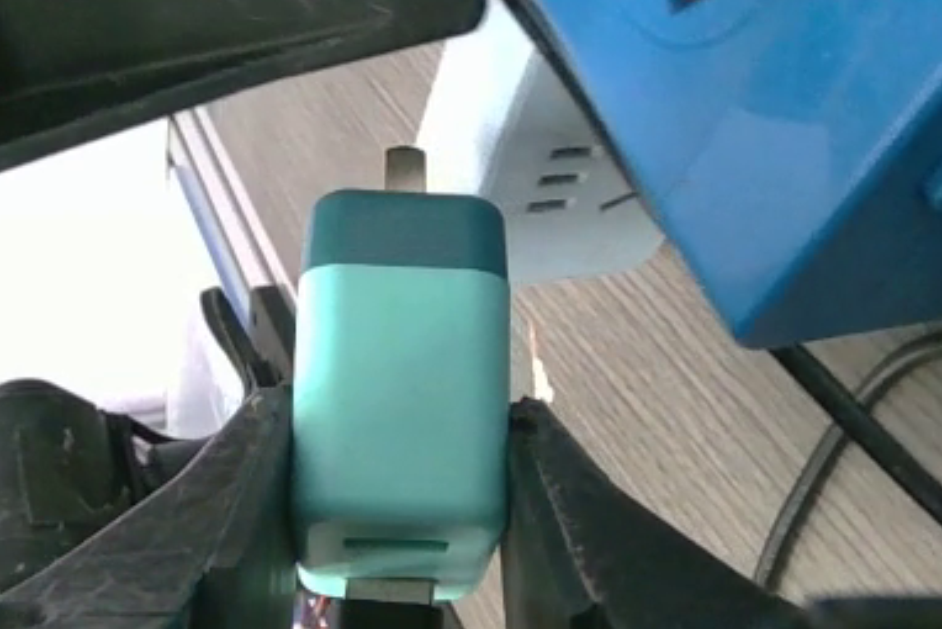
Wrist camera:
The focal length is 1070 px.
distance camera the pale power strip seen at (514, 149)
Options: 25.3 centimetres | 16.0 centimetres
16.0 centimetres
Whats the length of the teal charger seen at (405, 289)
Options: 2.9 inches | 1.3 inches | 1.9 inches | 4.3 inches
1.9 inches
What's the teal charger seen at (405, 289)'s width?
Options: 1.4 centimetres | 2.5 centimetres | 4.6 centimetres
2.5 centimetres
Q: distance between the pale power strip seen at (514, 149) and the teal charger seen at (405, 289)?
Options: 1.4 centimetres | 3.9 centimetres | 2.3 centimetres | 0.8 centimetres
3.9 centimetres
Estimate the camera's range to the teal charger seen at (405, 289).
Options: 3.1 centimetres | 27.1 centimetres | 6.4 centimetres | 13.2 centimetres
13.2 centimetres
